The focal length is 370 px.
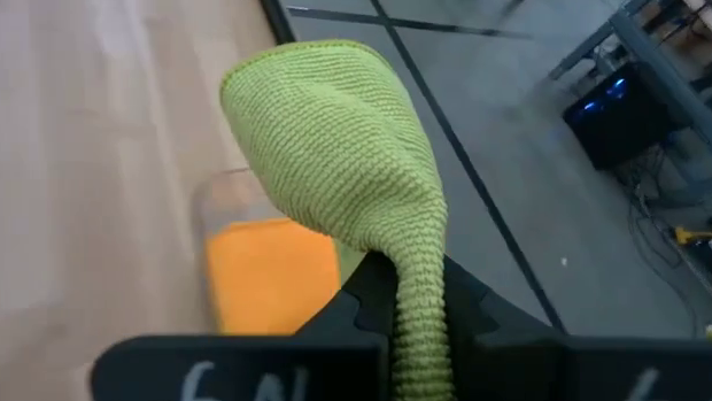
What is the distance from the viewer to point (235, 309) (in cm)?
25.4

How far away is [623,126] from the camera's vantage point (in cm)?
236.1

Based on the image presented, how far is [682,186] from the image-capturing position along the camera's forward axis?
99.06 inches

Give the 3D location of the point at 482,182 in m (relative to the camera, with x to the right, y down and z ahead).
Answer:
(0.662, -0.096, 1.943)

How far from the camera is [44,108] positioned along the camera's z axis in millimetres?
319

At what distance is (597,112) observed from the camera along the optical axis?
8.098 ft

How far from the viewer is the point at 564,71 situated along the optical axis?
9.368 ft

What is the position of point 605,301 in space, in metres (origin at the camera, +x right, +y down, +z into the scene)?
(1.301, 0.526, 1.911)

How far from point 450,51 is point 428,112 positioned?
0.670 metres

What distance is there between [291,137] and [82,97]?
336mm

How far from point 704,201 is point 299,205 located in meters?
3.341

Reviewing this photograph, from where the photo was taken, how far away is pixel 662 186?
259.7cm

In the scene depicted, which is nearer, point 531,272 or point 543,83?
point 531,272

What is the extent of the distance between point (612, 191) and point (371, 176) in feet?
9.587

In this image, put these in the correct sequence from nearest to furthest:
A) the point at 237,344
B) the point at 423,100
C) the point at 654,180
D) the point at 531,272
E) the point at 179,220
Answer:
the point at 237,344, the point at 179,220, the point at 531,272, the point at 423,100, the point at 654,180

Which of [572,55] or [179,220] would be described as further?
[572,55]

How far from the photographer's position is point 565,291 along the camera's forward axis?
1.819 m
